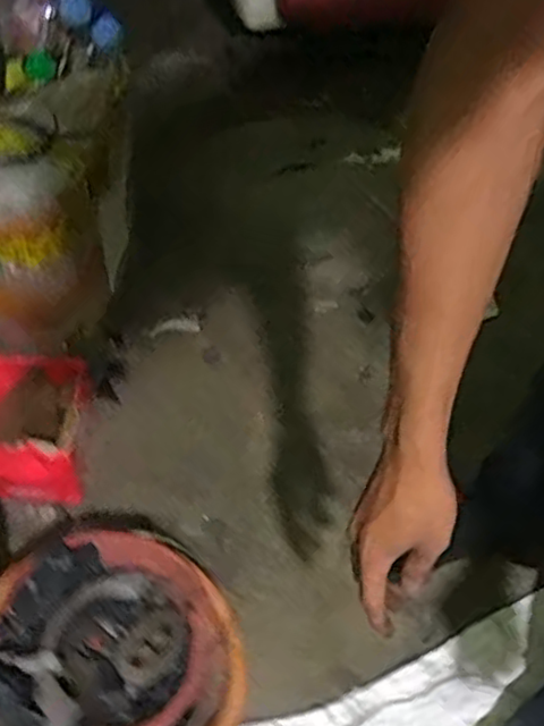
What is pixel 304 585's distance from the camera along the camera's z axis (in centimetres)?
85.7

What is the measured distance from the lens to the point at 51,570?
2.142 ft

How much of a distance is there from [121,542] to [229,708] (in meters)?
0.189

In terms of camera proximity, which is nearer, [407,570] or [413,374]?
[413,374]

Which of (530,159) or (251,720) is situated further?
(251,720)

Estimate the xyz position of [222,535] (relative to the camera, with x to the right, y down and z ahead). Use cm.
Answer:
(-6.1, 21.6, 90.1)

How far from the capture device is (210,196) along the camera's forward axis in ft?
4.623

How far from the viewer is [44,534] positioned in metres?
0.866

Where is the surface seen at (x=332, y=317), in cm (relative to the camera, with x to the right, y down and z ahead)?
(8.6, -6.4, 112.7)

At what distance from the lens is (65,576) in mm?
661

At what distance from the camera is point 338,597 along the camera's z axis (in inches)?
33.72

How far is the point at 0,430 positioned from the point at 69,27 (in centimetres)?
45.8

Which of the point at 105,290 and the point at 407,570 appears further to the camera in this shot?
the point at 105,290

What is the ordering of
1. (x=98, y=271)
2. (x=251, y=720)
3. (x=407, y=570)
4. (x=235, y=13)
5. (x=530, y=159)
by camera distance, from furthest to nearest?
(x=235, y=13) > (x=98, y=271) > (x=251, y=720) > (x=407, y=570) > (x=530, y=159)

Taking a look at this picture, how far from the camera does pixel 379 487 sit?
1.700 feet

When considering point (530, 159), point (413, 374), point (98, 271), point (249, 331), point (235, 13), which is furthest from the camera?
point (235, 13)

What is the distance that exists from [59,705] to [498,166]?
1.623 feet

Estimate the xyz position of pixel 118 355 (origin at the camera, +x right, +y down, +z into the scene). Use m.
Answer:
(-0.213, -0.009, 1.008)

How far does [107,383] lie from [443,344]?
60.1 cm

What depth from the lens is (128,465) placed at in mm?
940

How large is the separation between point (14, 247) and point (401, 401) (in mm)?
464

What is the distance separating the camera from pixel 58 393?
0.903m

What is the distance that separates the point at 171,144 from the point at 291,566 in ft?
2.721
